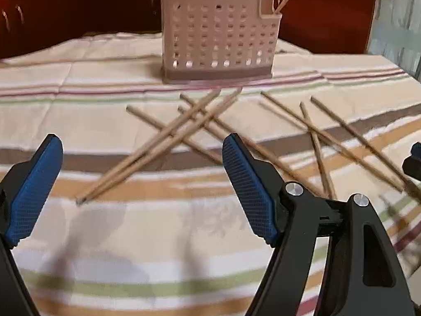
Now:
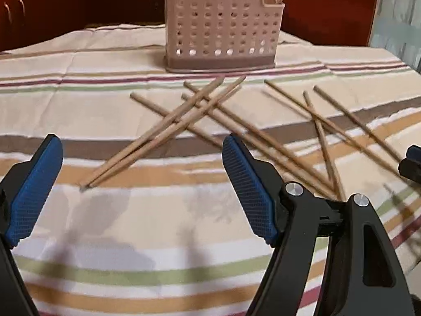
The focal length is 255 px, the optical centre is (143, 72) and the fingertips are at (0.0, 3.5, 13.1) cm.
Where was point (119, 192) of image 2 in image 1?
[115, 206]
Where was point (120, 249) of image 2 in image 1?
[117, 262]
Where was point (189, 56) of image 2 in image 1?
[185, 68]
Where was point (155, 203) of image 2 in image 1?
[151, 217]
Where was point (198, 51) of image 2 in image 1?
[194, 63]
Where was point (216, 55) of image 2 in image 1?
[212, 67]
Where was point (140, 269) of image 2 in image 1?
[137, 282]
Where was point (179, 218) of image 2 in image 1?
[174, 232]
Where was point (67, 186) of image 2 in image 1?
[64, 200]
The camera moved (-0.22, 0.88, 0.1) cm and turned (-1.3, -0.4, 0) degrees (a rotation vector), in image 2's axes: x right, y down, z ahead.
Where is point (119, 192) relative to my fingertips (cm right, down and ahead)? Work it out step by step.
In image 1: (115, 206)
Lens distortion: too large to triangulate
Depth ≈ 20.1 cm
Right of the camera ≈ -2.1 cm
Down from the camera ≈ 10.3 cm
Offset = (right, down, depth) - fingertips = (-2.1, 10.3, 20.1) - (0.0, 3.5, 13.1) = (-2.1, 6.8, 7.0) cm
If I closed now, would that point be between the fingertips? no
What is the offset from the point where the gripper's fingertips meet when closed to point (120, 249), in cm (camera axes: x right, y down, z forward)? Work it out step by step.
In image 1: (117, 262)
Lens distortion: too large to triangulate
Depth ≈ 15.3 cm
Right of the camera ≈ -1.7 cm
Down from the camera ≈ 13.0 cm
Offset = (right, down, depth) - fingertips = (-1.7, 13.0, 15.3) - (0.0, 3.5, 13.1) = (-1.7, 9.5, 2.2) cm
If I closed now, would that point be between the fingertips? no
